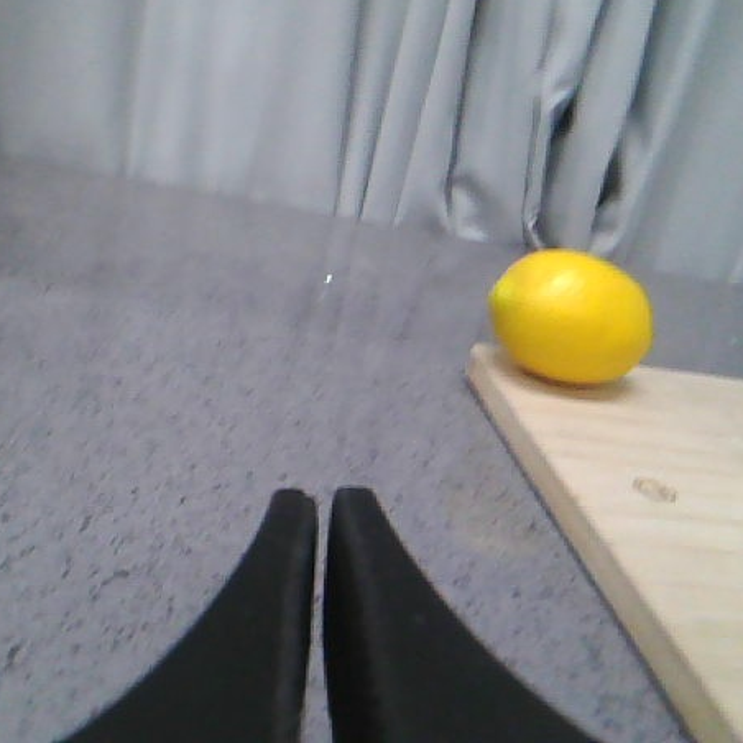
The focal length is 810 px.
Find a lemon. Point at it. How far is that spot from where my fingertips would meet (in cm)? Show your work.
Where the fingertips would meet: pixel (322, 545), depth ≈ 11.6 cm
Lemon: pixel (571, 314), depth ≈ 38.3 cm
Ahead = object depth - fingertip depth = 38.3 - 11.6 = 26.7 cm
Right of the fingertips ≈ 11.7 cm
Down from the fingertips ≈ -3.3 cm
Total distance = √(ahead² + right² + down²) = √(26.7² + 11.7² + (-3.3)²) = 29.3 cm
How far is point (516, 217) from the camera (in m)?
0.775
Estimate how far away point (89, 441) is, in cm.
31.9
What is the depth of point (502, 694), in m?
0.069
